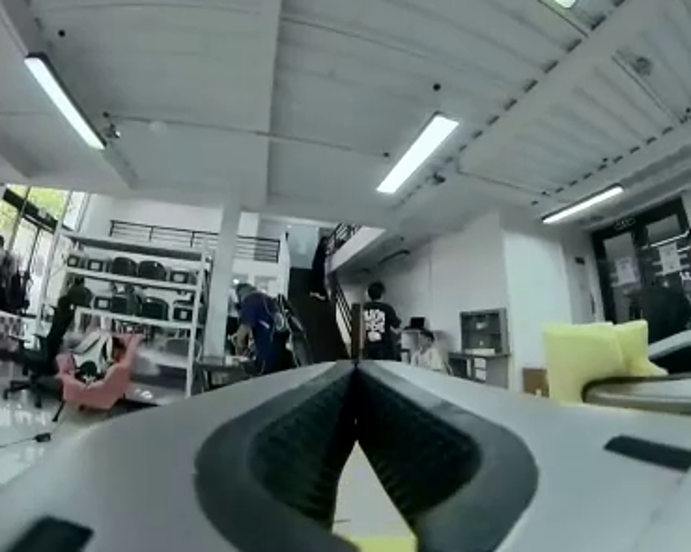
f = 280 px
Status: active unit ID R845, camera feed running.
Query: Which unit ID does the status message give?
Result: The status message gives the unit ID as R845.
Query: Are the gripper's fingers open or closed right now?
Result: Closed, with the tips together.
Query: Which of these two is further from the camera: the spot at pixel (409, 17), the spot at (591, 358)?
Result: My answer is the spot at pixel (409, 17).
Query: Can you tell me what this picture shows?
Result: A wide-angle view past a gripper's two dark, ridged fingers shows a bright indoor workspace with several people, metal shelves holding dark items, a staircase, a pinkish-red chair and a yellow object on the right.
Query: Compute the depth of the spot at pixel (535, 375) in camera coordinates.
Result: 10.3 ft, roughly.
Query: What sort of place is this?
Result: It looks like a large indoor workspace or workshop with white walls, a high white ceiling and long bright lights.
